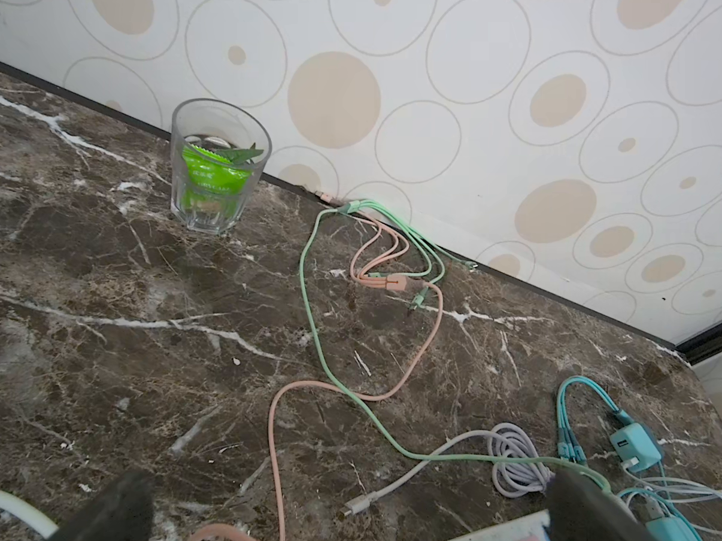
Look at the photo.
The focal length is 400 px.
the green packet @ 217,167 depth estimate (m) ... 0.337
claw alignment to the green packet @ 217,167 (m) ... left 0.111; up 0.004
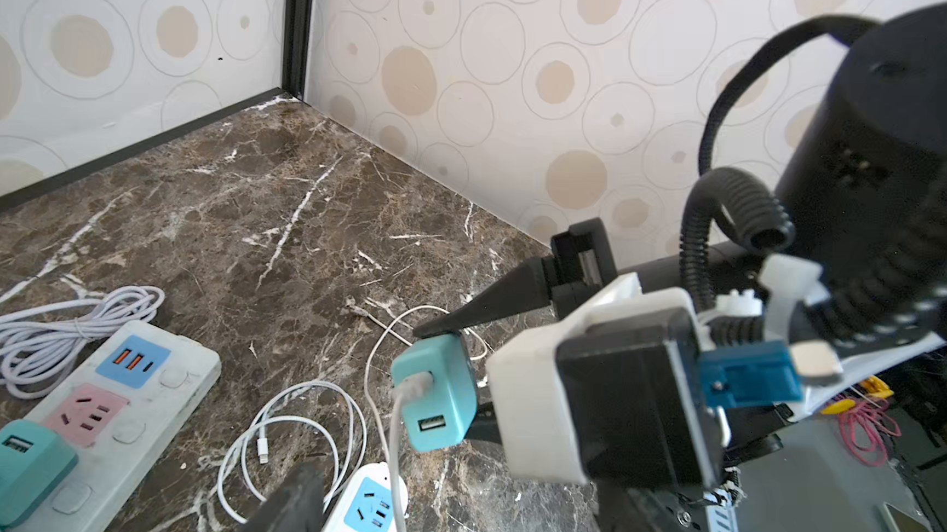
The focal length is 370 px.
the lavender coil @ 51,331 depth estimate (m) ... 0.293
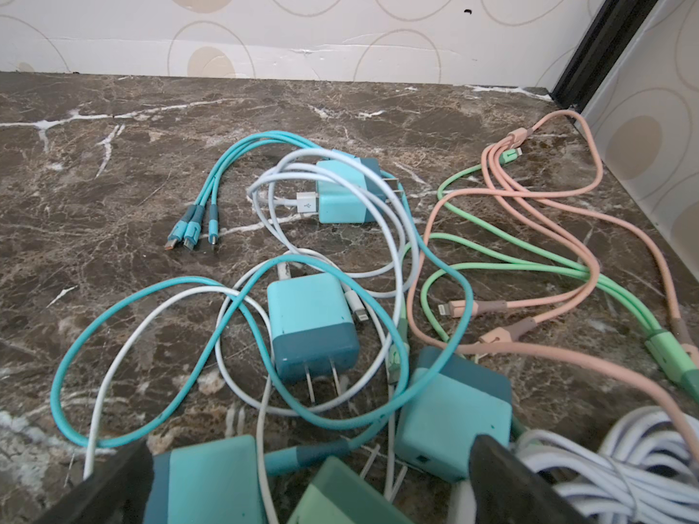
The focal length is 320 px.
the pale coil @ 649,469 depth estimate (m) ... 0.145
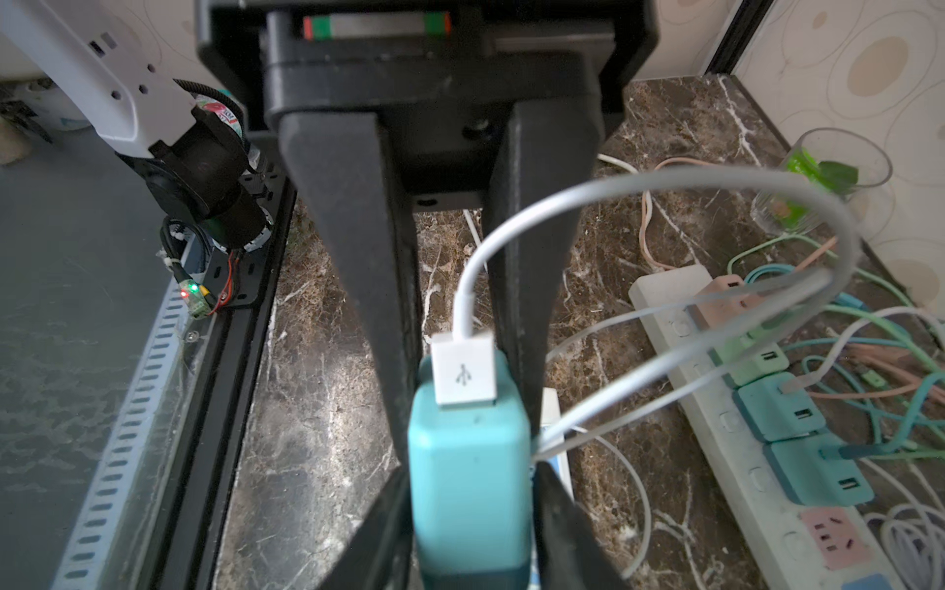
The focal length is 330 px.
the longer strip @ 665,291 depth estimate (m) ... 0.342
